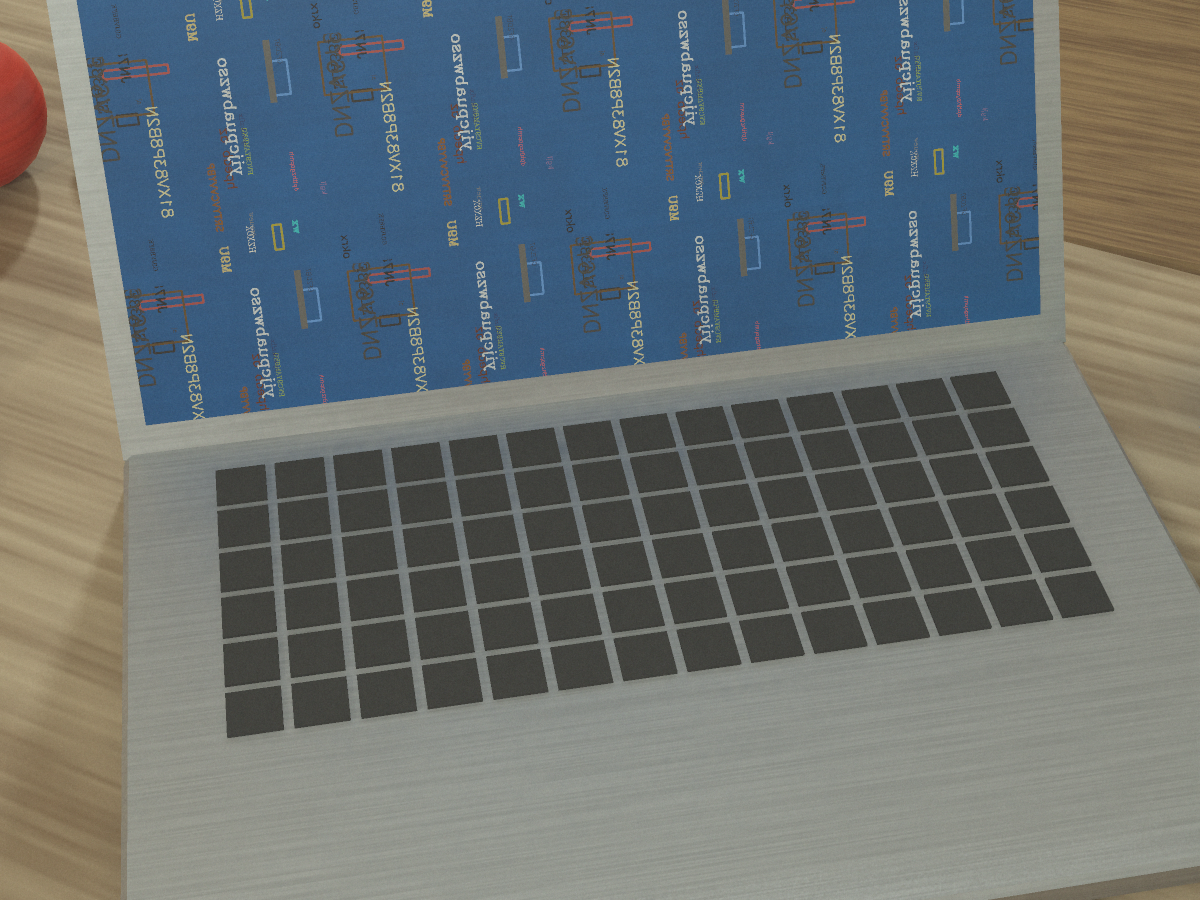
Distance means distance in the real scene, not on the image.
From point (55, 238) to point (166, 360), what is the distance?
144mm

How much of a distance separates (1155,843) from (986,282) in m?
0.218

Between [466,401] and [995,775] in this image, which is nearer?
[995,775]

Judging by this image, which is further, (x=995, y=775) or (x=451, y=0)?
(x=451, y=0)

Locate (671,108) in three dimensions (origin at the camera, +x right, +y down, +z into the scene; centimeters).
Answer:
(2.3, -11.1, 63.3)

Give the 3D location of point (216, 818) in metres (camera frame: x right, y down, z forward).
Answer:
(-0.105, 0.100, 0.531)

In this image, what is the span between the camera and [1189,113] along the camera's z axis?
1.434 metres

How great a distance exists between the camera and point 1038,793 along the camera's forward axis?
533 millimetres

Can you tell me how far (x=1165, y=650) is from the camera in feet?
1.872

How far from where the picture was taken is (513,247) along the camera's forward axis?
638mm

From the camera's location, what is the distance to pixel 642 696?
560 mm

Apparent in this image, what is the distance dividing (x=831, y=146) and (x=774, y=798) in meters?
0.227

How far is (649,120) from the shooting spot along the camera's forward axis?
2.076ft

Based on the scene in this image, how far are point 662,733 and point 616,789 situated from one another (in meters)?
0.023

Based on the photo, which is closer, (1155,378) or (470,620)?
(470,620)

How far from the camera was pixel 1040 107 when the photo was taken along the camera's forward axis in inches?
25.66

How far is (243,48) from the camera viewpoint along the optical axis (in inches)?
23.93
